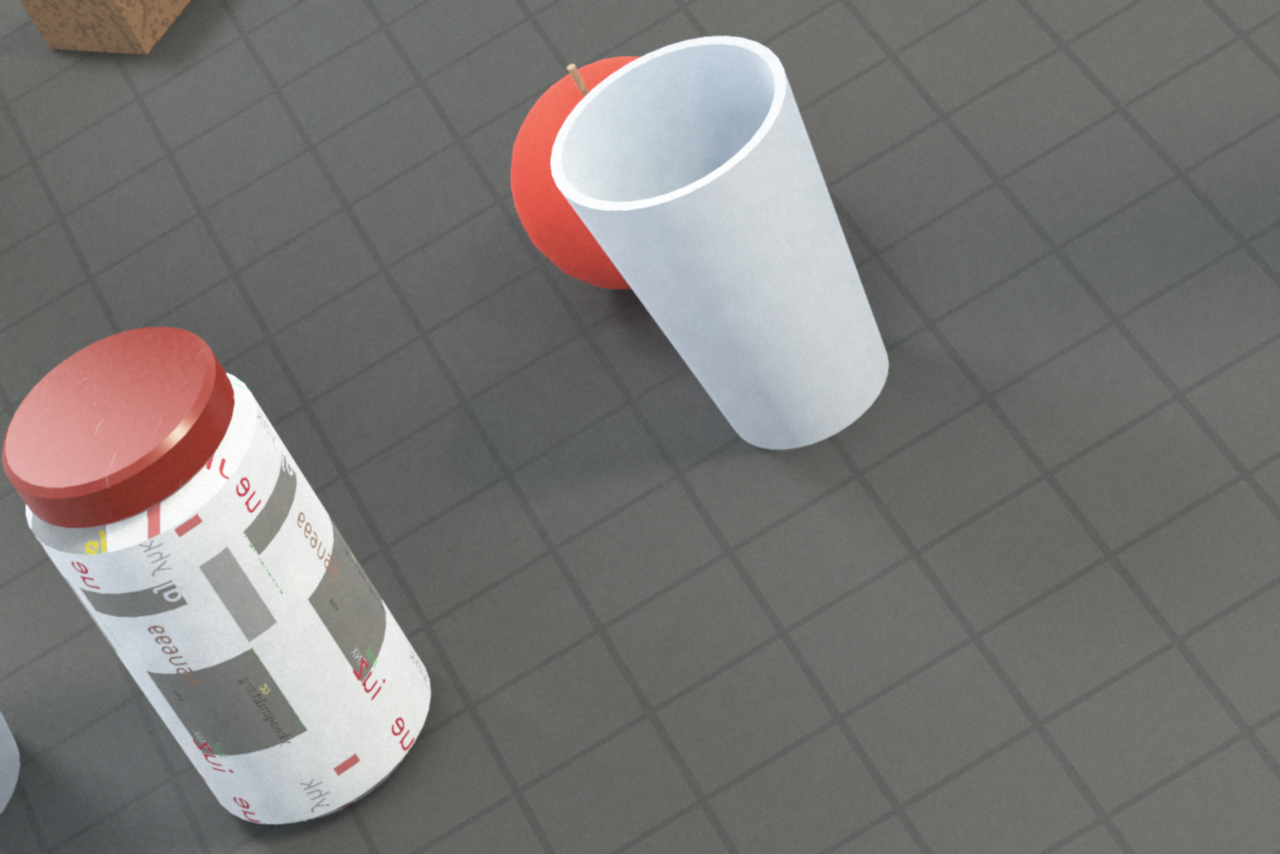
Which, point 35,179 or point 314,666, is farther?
point 35,179

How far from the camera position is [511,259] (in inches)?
55.96

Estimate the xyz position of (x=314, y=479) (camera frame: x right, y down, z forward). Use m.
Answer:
(-0.096, 0.015, 1.382)

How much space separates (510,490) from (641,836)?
0.158 meters

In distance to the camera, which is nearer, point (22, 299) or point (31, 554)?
point (31, 554)

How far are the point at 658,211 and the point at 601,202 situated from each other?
1.8 centimetres

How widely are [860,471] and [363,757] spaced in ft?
0.514

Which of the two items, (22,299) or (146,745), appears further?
(22,299)

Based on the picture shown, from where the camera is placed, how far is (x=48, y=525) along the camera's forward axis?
1.214 metres

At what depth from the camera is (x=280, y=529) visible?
1.220 m

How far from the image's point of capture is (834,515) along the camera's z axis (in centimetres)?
127.5

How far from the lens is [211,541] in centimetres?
120.5

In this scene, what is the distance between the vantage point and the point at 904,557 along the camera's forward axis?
1.251 m

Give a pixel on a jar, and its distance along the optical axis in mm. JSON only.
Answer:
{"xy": [216, 575], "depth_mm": 1210}

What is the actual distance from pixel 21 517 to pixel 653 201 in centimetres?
28.6

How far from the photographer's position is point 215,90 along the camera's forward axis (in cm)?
155.8

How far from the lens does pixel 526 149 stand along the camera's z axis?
53.41 inches

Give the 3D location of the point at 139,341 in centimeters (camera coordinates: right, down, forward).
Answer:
(-13.1, -2.2, 122.7)
